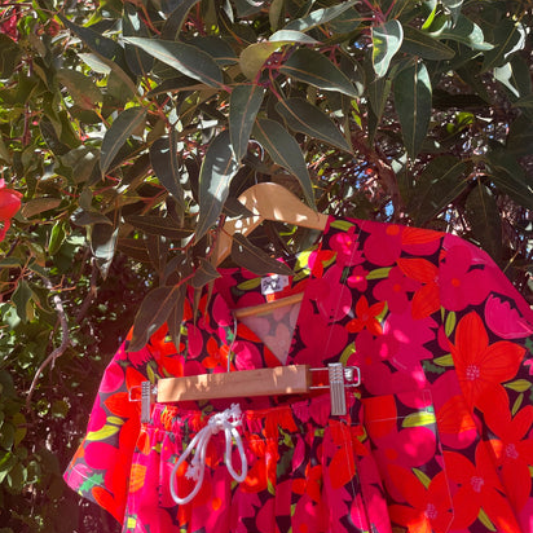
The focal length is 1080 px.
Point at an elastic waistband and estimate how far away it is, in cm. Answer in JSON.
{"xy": [255, 418], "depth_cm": 146.1}
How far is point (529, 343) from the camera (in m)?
1.295
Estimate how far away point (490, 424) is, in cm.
129.8
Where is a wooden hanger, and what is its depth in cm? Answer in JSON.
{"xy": [251, 384], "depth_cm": 145.2}
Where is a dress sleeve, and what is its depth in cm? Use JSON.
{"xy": [110, 436], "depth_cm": 156.9}
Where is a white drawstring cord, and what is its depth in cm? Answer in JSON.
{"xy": [201, 452], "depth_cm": 145.2}
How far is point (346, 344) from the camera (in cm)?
141.7
